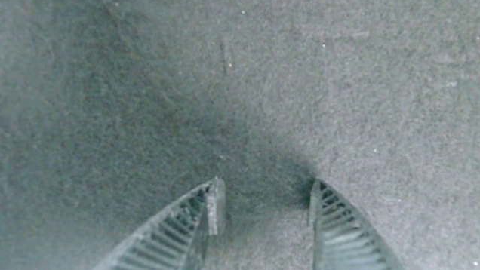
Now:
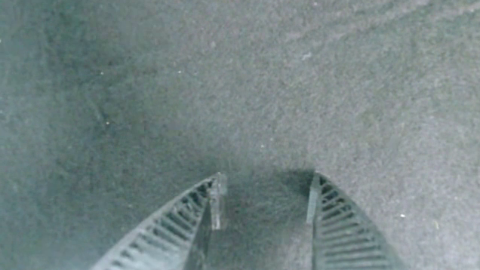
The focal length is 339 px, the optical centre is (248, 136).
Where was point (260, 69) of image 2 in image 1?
[401, 77]
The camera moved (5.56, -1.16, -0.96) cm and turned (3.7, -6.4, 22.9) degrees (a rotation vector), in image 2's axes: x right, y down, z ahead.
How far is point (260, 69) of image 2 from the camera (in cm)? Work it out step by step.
In image 1: (401, 77)
Lens distortion: small
Corrected for the turn = (401, 77) rotated by (-3.7, 6.4, -22.9) degrees = (412, 32)
Shift in x = 412 - 260 = 152 px
Pixels from centre = 412 - 248 = 164 px
Depth = (focal length * move right - pixels from centre * move ahead) / shift = (339 * 5.56 - 164 * (-0.96)) / 152 = (1884.84 - (-157.44)) / 152 = 2042.28 / 152 = 13.4 cm
